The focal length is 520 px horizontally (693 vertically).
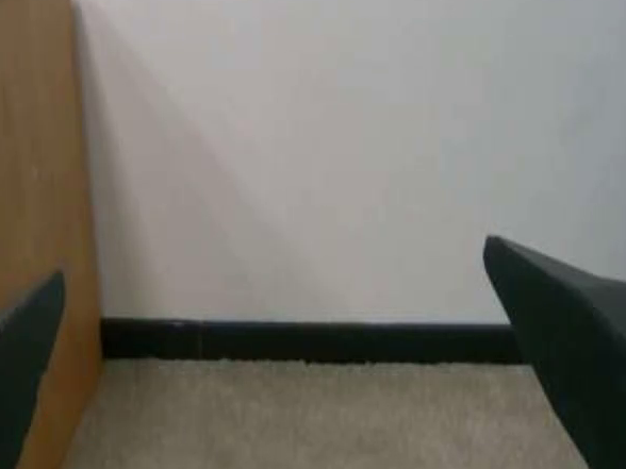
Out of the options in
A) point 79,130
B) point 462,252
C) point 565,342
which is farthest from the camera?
point 462,252

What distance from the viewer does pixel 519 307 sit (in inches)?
4.68

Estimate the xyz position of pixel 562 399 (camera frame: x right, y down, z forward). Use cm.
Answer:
(4.7, 2.3, 10.6)

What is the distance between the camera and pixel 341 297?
0.797 metres

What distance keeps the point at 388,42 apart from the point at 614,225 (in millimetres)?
380

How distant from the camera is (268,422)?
2.352ft

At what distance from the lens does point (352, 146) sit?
73.2 centimetres

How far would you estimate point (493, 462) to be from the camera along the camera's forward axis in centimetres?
69.5

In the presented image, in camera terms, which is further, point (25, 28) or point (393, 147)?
point (393, 147)

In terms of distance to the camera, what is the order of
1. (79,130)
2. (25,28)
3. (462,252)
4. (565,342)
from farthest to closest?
(462,252), (79,130), (25,28), (565,342)

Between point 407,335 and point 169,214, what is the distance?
0.384 m

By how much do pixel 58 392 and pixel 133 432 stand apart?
0.115 metres

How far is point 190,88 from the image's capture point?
694 millimetres

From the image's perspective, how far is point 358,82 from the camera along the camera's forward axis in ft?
2.323

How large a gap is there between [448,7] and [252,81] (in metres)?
0.262

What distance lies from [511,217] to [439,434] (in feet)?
0.822

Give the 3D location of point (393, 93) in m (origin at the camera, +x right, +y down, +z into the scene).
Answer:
(0.105, -0.144, 0.716)

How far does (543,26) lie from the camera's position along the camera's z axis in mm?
705

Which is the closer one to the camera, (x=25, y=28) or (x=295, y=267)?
(x=25, y=28)

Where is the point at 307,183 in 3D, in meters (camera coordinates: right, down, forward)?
(-0.011, -0.055, 0.743)

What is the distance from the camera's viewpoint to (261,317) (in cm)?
79.9

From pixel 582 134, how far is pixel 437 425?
0.354m

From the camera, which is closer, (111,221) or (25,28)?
(25,28)
